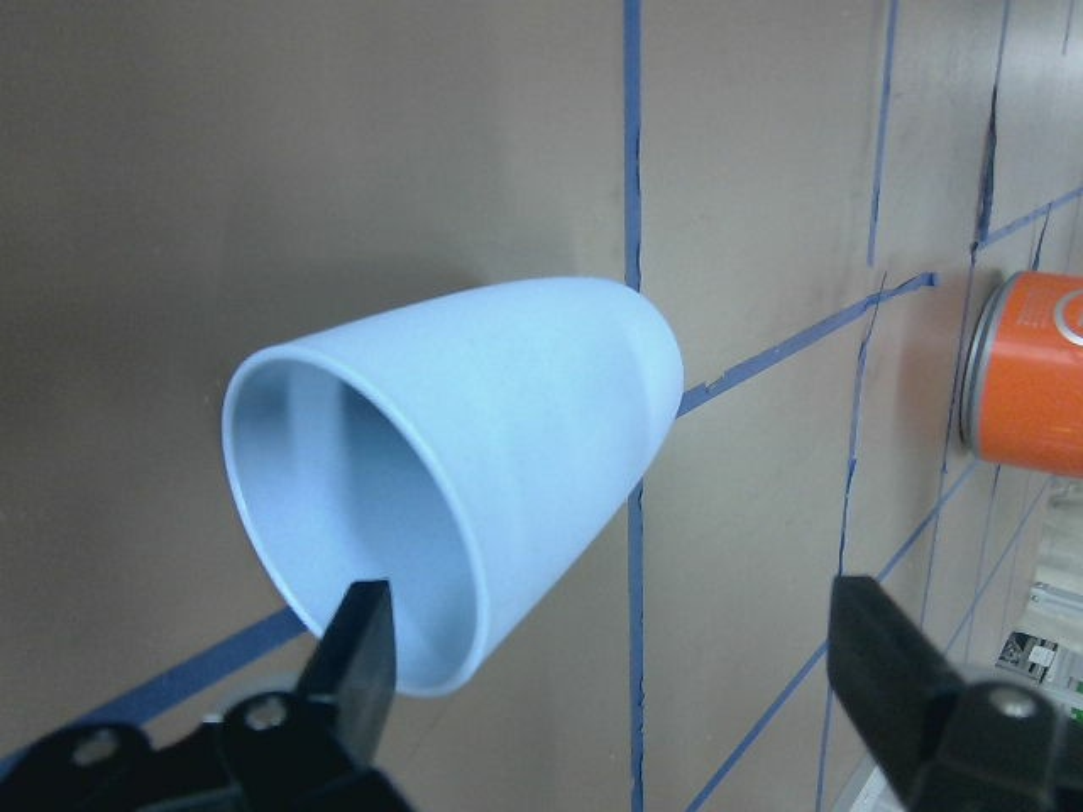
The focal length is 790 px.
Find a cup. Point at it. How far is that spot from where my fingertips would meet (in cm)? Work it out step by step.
Where the fingertips would meet: at (612, 595), depth ≈ 15.9 cm
Cup: at (442, 447), depth ≈ 14.1 cm
Forward = object depth - fingertip depth = 14.1 - 15.9 = -1.8 cm
Right of the fingertips ≈ -3.1 cm
Down from the fingertips ≈ -3.1 cm
Total distance = √(forward² + right² + down²) = √((-1.8)² + (-3.1)² + (-3.1)²) = 4.7 cm
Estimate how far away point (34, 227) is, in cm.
15.0
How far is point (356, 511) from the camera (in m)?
0.199
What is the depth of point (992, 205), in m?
0.661
